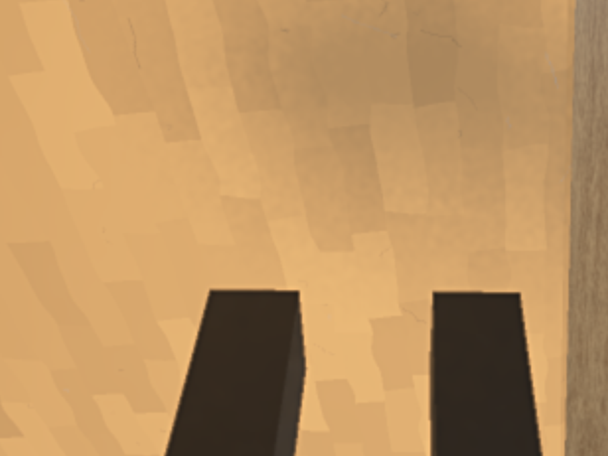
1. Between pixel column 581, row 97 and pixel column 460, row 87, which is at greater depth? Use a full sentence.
From the camera's viewpoint, the farther of pixel column 581, row 97 and pixel column 460, row 87 is pixel column 581, row 97.
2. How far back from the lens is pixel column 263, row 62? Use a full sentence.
The distance between the lens and pixel column 263, row 62 is 0.214 meters.
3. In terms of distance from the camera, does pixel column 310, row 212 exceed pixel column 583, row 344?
Nope
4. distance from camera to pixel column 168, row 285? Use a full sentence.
The distance between the lens and pixel column 168, row 285 is 0.275 meters.
